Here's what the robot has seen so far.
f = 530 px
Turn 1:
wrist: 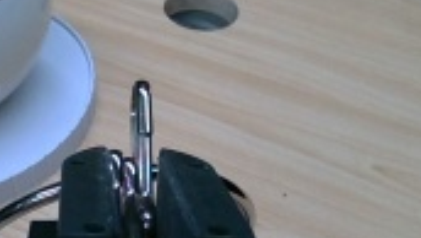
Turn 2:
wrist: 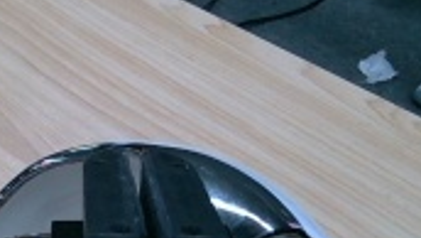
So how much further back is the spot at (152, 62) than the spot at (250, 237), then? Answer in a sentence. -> The gap is 227 mm.
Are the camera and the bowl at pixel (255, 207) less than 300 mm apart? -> Yep
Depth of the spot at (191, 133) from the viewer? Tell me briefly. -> Roughly 329 mm from the viewpoint.
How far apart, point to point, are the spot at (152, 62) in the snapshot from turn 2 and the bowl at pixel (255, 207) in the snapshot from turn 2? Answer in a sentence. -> It comes to 234 mm.
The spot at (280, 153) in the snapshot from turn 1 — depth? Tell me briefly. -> Roughly 288 mm.
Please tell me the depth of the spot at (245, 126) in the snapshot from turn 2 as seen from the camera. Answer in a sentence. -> The depth is 339 mm.
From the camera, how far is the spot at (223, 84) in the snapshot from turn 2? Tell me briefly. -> 362 mm or so.
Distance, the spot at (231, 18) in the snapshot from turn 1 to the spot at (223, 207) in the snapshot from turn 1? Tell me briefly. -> Straight line: 313 mm.
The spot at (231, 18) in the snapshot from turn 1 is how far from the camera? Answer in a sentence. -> I'd estimate 388 mm.
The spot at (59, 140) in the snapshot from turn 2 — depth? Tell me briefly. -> Depth: 311 mm.
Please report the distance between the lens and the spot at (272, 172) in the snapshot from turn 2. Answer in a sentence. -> The depth is 316 mm.
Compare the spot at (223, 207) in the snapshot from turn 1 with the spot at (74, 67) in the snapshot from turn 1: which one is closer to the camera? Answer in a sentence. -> It's the spot at (223, 207) in the snapshot from turn 1.
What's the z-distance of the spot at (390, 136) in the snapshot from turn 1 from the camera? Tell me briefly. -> Around 309 mm.
